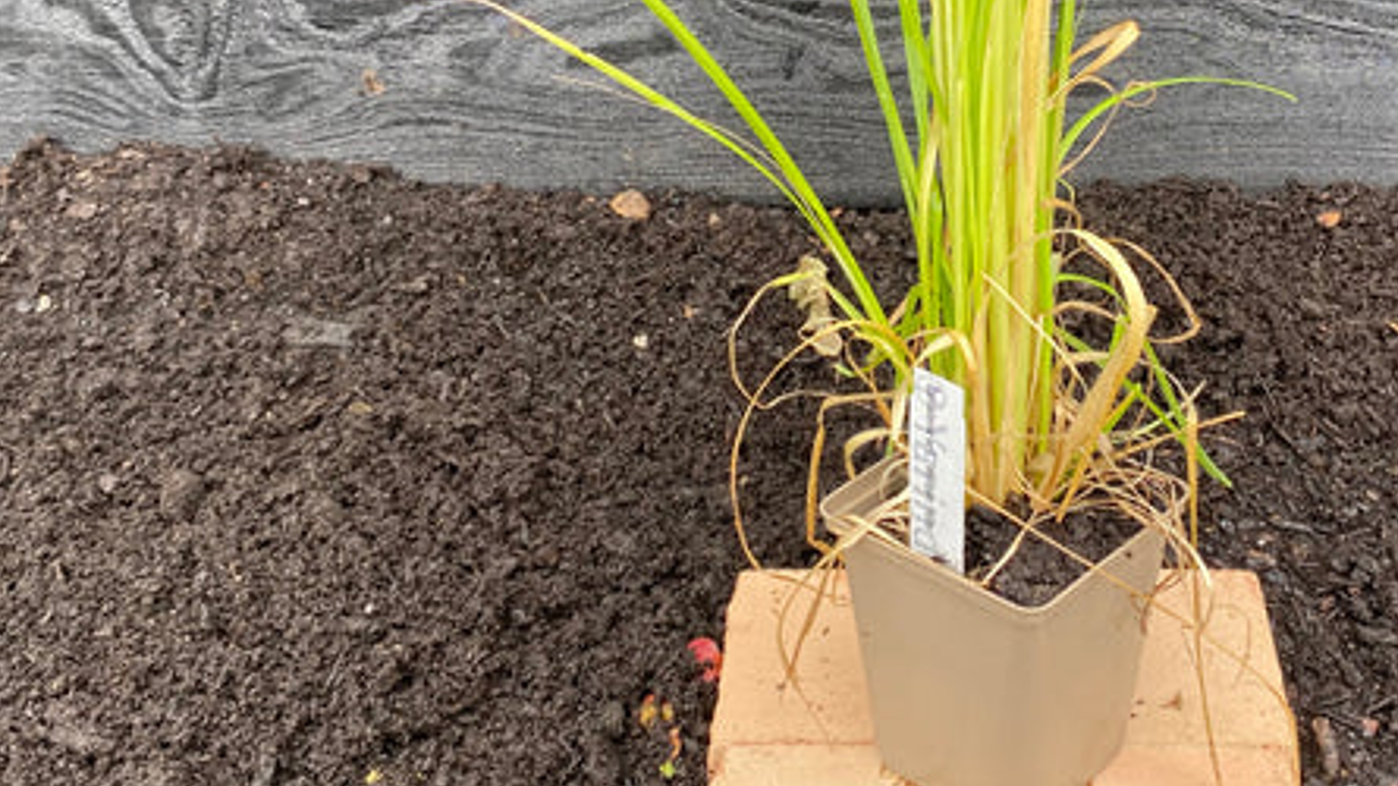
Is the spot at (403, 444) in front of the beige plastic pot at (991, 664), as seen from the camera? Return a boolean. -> false
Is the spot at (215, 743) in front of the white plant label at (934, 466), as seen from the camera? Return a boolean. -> false
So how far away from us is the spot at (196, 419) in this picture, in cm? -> Somewhere near 115.3 cm.
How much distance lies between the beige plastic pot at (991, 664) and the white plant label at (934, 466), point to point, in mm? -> Roughly 74 mm in a straight line.
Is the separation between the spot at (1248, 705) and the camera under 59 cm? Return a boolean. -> false
